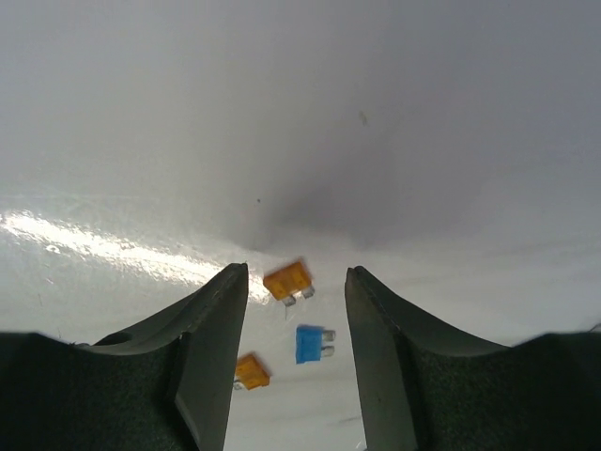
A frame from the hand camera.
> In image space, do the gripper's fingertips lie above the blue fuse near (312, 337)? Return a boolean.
True
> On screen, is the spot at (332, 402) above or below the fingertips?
Below
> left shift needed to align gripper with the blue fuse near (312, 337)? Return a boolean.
False
